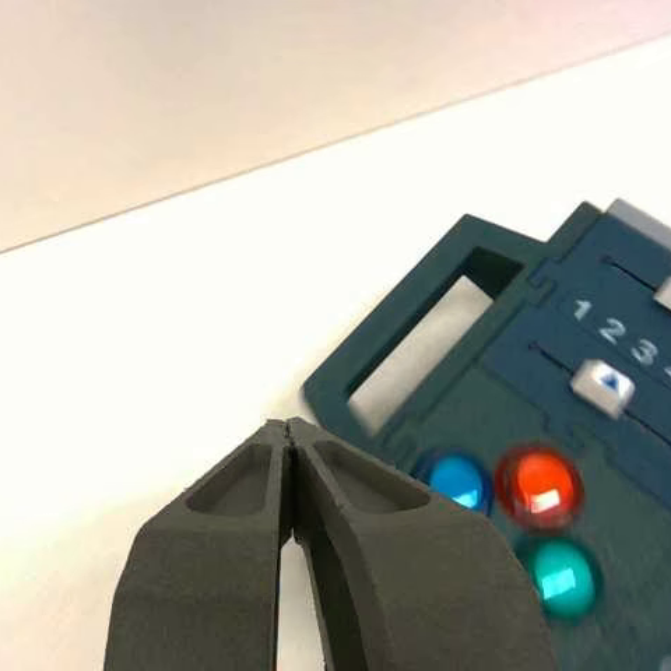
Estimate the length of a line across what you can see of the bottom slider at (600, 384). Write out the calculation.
Physical size ≈ 2.4 cm
Edge pixels: (579, 370), (628, 403)
Size in pixels = sqrt((628 - 579)^2 + (403 - 370)^2) = 59 px
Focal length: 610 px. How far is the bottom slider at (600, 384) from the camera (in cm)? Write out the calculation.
Distance from the camera = focal length * physical size / size in pixels = 610 * 2.4 / 59 = 24.8 cm
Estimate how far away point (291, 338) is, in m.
0.384
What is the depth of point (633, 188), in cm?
40.3
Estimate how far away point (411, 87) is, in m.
0.416
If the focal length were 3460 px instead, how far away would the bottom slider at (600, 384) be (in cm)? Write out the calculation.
Distance from the camera = focal length * physical size / size in pixels = 3460 * 2.4 / 59 = 140.7 cm
